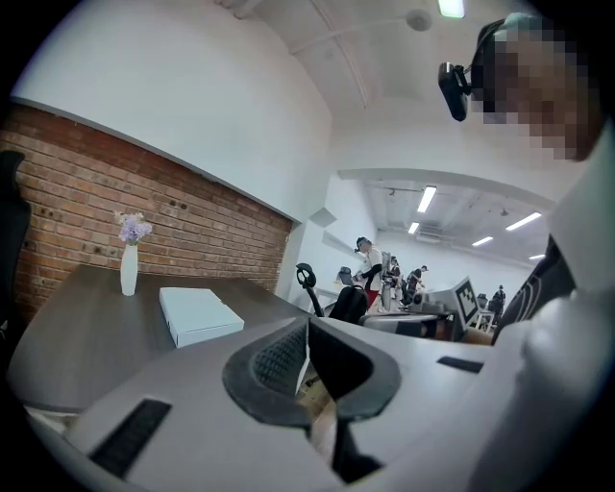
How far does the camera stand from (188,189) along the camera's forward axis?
753 millimetres

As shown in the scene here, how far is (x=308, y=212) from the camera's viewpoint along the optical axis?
5.172 ft

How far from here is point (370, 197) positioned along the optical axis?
12.388ft

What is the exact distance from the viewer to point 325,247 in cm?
244.7

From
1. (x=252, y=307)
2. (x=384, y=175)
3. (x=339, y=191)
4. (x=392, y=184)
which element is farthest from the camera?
(x=392, y=184)

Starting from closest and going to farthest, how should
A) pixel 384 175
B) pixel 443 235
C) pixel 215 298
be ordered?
1. pixel 215 298
2. pixel 384 175
3. pixel 443 235

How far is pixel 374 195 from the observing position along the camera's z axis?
11.930 feet

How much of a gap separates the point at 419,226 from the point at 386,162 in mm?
4592

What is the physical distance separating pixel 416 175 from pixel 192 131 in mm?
1960

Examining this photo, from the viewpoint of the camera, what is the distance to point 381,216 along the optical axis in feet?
15.542

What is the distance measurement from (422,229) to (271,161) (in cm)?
584.2

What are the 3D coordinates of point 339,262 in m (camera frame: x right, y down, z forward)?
(0.704, 0.392, 3.141)

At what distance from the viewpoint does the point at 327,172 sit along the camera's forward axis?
1569mm

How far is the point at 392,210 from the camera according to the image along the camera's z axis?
411.6 cm

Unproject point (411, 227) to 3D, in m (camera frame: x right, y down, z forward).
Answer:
(3.758, -0.645, 4.582)

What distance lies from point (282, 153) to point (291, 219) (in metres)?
0.665

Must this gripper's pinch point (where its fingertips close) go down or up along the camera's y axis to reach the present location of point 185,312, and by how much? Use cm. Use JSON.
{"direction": "down", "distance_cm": 18.0}

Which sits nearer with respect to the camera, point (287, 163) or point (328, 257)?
point (287, 163)

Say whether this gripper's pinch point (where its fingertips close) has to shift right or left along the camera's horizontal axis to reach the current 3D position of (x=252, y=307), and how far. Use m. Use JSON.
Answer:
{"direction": "left", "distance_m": 0.314}

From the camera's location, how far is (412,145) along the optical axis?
1.220 metres

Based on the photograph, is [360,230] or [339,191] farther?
[360,230]

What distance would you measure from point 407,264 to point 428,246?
1137 mm

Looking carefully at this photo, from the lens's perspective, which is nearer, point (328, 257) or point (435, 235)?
point (328, 257)

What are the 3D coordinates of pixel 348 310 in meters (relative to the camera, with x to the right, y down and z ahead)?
(0.367, 0.597, 1.223)

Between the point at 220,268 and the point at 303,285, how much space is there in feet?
2.203

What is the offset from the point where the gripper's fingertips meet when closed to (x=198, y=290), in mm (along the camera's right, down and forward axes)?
(-534, 167, 477)

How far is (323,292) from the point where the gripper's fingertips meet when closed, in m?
1.592
